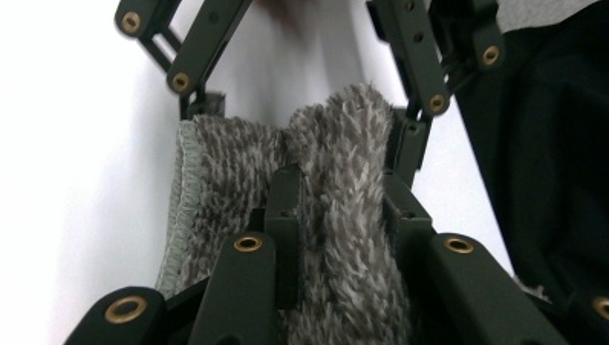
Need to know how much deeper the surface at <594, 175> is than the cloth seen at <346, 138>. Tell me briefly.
Estimated 15.0 cm.
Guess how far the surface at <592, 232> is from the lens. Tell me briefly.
Approximately 22.3 cm.
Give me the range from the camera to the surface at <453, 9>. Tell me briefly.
I'd say 10.9 cm.
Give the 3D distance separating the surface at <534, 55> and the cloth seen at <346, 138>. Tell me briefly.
My estimate is 32.2 cm.
